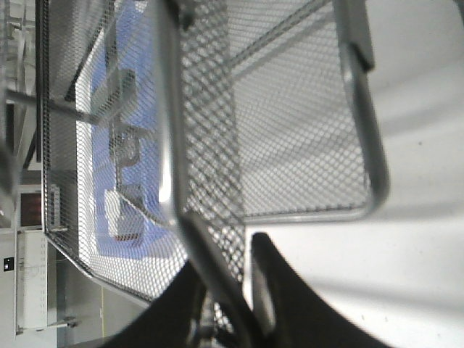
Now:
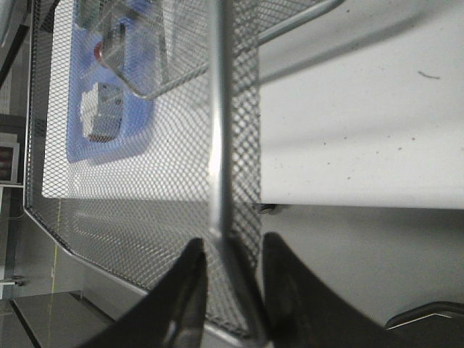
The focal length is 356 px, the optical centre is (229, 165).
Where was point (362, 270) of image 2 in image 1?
hidden
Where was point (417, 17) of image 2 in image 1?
[454, 203]
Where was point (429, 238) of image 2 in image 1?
out of view
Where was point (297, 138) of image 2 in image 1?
hidden
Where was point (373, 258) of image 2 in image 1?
hidden
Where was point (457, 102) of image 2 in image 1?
out of view
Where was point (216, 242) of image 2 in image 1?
moved
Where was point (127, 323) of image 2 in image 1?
on the gripper
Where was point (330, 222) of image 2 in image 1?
hidden
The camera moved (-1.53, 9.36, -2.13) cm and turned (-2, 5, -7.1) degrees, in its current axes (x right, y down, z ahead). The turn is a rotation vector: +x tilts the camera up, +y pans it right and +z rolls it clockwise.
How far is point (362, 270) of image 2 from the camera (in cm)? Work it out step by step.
In image 1: hidden, so can't triangulate
Depth ≈ 102.2 cm
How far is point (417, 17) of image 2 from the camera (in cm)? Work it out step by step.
In image 1: (454, 203)
Lens distortion: small
With the camera's turn undone = (454, 203) rotated by (2, -5, 7.1) degrees = (407, 213)
Shift in y = 213 − 17 = 196 px
Pixels from centre = 213 − 165 = 48 px
Depth = (focal length × move down − pixels from centre × move ahead) ÷ shift = (356 × 9.36 − 48 × (-2.13)) ÷ 196 = (3332.16 − (-102.24)) ÷ 196 = 3434.4 ÷ 196 = 17.5 cm
